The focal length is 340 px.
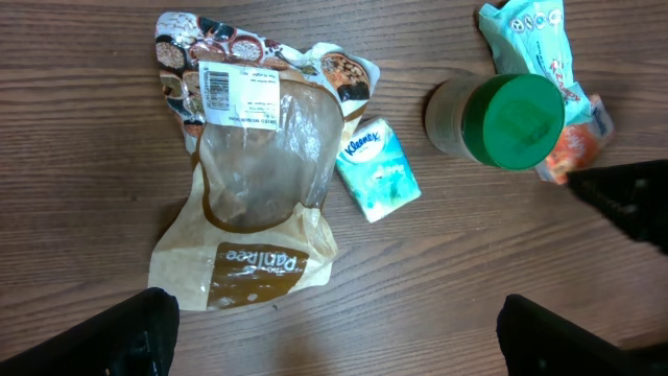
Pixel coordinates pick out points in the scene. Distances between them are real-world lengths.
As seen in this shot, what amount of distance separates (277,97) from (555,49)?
9.63 inches

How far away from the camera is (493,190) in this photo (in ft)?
1.116

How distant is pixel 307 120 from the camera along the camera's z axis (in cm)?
23.5

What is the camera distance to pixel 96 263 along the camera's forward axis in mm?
271

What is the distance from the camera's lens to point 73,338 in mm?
64

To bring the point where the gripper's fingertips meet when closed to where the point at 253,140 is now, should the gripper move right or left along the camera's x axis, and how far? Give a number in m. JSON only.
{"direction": "left", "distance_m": 0.056}

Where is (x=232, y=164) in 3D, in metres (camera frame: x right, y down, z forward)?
(-0.076, -0.018, 0.247)

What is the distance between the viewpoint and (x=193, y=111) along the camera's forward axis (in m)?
0.219

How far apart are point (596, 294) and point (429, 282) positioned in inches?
9.33

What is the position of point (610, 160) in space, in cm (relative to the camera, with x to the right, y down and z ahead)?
(29.9, -3.1, 36.6)

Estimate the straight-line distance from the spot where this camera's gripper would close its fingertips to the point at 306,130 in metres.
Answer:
0.161

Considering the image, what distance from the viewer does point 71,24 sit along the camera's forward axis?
0.226 metres

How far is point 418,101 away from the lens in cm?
29.7

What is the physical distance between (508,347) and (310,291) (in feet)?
0.818

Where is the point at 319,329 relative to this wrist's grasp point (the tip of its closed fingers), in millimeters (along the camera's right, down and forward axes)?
(-15, 106, 241)

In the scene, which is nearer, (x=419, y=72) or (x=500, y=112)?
(x=500, y=112)

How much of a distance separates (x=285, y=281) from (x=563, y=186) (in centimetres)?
30.6

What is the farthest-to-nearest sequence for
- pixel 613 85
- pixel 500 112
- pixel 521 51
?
pixel 613 85, pixel 521 51, pixel 500 112

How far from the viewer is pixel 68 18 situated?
0.225 meters

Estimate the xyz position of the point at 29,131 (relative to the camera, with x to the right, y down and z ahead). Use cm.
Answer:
(-21.6, -4.1, 23.7)

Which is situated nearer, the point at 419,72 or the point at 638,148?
the point at 419,72

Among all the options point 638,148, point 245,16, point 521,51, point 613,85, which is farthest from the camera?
point 638,148

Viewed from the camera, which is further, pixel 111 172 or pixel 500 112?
pixel 111 172

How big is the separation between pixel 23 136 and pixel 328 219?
0.768ft

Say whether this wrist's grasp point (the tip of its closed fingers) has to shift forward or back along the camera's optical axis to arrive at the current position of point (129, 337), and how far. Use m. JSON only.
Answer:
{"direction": "back", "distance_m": 0.017}

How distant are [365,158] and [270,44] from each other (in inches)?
4.30

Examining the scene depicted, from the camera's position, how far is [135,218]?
0.268 meters
